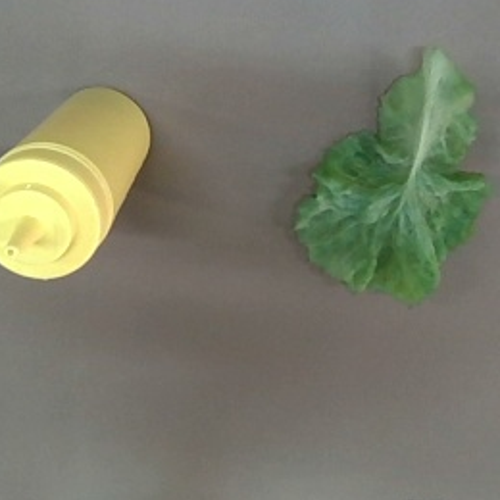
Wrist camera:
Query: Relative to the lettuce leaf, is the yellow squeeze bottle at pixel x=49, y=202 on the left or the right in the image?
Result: left
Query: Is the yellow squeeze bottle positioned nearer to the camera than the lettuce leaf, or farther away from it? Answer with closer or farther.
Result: closer
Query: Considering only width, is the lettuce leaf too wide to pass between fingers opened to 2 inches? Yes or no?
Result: yes
